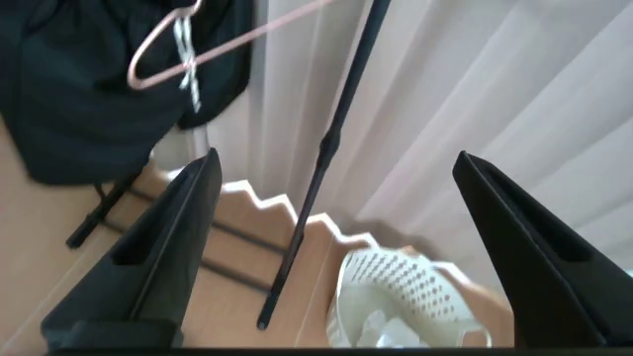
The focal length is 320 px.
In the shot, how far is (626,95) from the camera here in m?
0.618

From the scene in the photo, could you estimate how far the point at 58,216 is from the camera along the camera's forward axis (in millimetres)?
1199

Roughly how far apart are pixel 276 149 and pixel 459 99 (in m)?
0.625

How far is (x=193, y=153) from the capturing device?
1.236 metres

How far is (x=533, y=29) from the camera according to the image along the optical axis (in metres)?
0.585

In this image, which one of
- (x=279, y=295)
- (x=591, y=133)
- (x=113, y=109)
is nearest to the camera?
(x=113, y=109)

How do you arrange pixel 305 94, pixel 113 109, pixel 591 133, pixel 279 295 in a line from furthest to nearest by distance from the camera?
1. pixel 279 295
2. pixel 305 94
3. pixel 591 133
4. pixel 113 109

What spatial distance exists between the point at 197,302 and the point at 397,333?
0.696 m

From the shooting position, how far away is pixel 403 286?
121.5 centimetres

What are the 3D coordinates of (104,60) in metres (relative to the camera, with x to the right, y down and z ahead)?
(-0.310, -0.172, 0.455)

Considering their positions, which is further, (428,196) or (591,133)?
(428,196)

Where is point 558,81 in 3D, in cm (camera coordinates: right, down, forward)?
(49.7, -19.8, 64.0)

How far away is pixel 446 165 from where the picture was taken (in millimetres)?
926

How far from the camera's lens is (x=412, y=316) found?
3.988 ft

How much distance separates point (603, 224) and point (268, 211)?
1.170m

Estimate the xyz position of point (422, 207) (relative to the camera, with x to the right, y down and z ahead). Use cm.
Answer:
(37.7, 10.2, 111.9)

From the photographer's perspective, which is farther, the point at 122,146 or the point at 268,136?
the point at 268,136

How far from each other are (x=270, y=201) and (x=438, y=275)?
29.47 inches

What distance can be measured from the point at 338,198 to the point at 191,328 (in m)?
0.704

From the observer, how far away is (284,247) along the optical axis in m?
1.330

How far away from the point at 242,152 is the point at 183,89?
0.606 metres

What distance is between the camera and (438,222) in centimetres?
115.8
